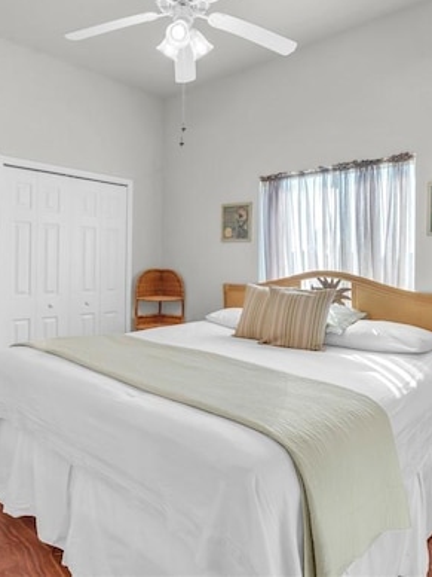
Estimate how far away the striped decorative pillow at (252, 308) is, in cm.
290.1
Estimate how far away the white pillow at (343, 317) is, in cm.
277.3
